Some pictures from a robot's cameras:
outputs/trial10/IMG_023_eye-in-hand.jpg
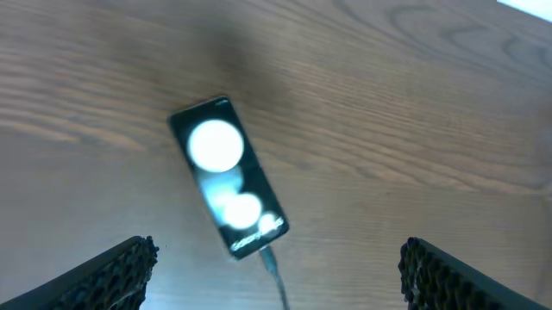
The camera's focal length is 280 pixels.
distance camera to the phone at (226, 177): 29 cm
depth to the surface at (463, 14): 47 cm
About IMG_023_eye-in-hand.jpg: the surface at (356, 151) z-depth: 35 cm
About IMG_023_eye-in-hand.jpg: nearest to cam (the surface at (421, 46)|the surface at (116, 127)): The surface at (116, 127)
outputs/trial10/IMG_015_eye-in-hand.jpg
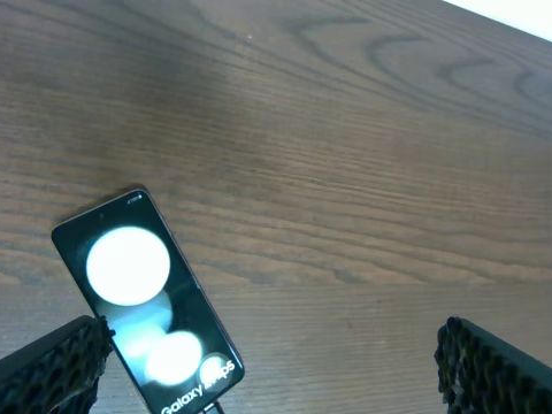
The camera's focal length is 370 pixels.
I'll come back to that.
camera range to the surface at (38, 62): 27 cm
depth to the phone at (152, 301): 27 cm
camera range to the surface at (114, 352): 25 cm
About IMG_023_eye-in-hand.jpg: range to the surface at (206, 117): 30 cm
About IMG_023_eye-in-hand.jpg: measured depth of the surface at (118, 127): 27 cm
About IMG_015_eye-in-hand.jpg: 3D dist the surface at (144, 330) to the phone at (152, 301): 2 cm
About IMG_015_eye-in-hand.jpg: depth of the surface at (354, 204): 36 cm
